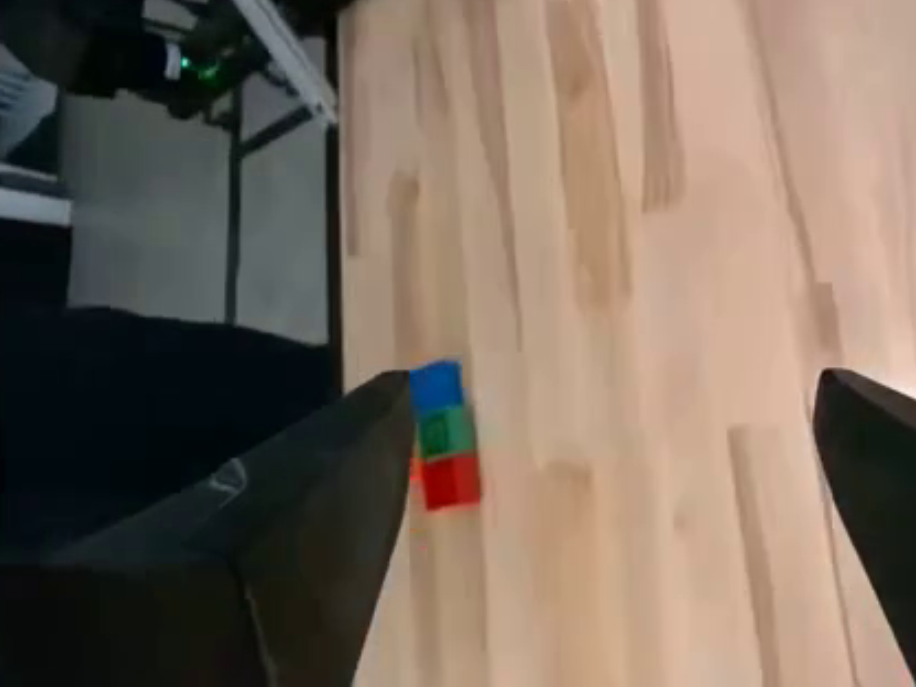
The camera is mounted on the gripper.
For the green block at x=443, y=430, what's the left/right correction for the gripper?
left by 90 millimeters

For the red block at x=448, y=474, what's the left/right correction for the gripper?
left by 86 millimeters

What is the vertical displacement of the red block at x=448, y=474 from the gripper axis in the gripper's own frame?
down by 221 millimeters

